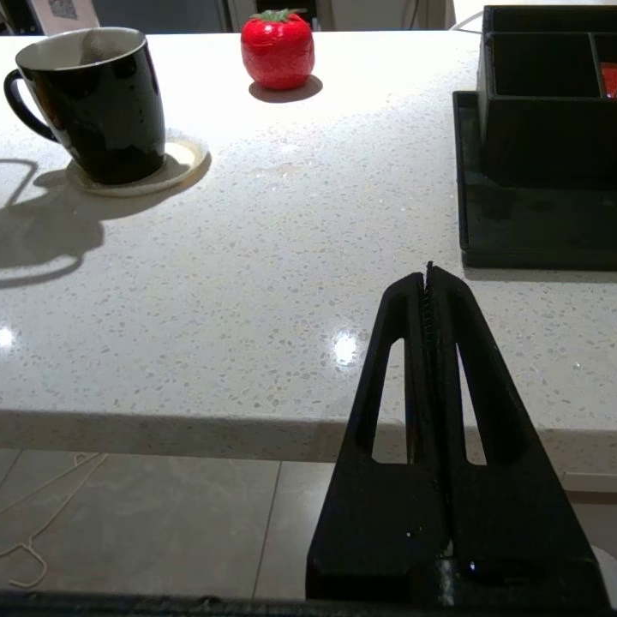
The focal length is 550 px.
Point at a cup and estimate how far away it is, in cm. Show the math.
Pixel: (95, 104)
Edge pixels: (45, 120), (159, 92)
Size in pixels = sqrt((159 - 45)**2 + (120 - 92)**2) = 117 px
Real size ~ 8.4 cm
Depth = focal length * real size / size in pixels = 550 * 8.4 / 117 = 39.5 cm
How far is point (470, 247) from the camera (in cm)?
32.7
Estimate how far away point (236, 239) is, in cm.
37.0
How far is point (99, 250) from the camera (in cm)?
36.9
